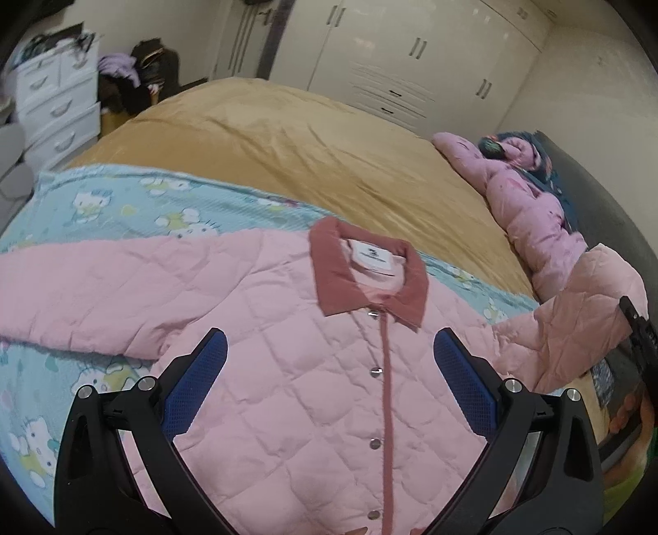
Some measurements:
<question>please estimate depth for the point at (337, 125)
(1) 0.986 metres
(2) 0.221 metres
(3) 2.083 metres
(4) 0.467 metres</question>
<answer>(1) 0.986 metres</answer>
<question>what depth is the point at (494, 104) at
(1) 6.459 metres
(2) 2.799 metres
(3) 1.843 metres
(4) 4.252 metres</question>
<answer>(3) 1.843 metres</answer>
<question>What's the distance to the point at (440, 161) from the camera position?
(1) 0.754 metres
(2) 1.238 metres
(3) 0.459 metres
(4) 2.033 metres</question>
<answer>(2) 1.238 metres</answer>
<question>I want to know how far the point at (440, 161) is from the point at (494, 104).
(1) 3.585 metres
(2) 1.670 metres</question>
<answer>(2) 1.670 metres</answer>
